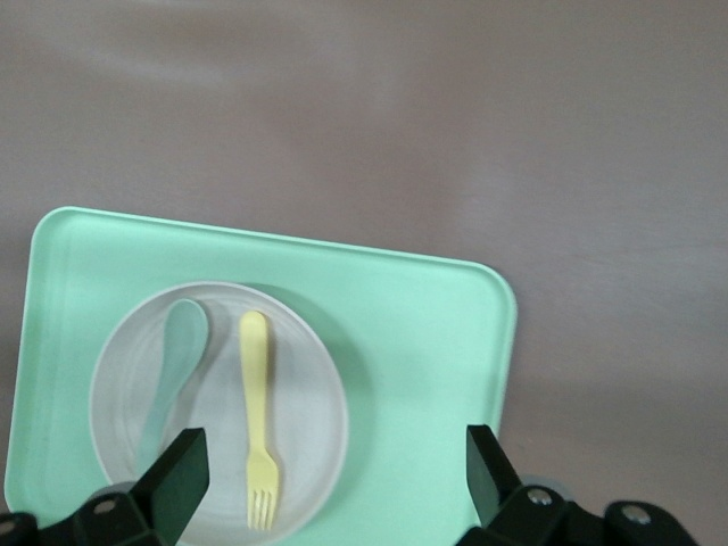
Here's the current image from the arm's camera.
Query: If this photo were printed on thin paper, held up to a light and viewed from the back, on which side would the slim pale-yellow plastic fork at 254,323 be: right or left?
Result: right
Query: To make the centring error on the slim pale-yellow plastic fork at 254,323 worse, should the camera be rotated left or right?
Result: right
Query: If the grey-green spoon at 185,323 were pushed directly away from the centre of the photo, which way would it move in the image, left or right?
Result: left
